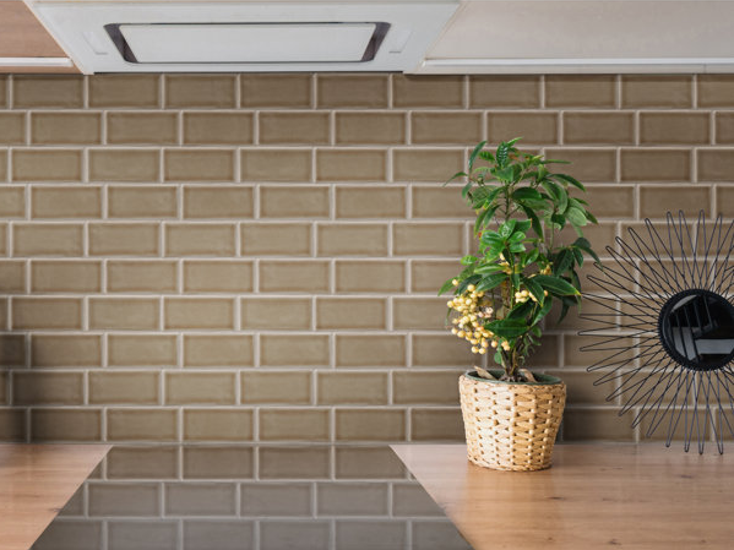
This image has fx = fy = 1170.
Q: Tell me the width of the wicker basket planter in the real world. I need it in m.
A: I'd say 0.15 m.
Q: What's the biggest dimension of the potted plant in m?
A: About 0.52 m.
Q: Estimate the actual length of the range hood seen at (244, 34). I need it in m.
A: Best guess, 0.58 m.
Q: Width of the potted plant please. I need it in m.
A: 0.22 m wide.
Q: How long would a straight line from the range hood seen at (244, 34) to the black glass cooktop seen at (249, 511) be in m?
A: Just about 0.70 m.
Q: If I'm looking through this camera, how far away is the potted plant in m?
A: It's 1.85 m away.
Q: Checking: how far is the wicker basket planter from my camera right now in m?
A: Close to 1.82 m.
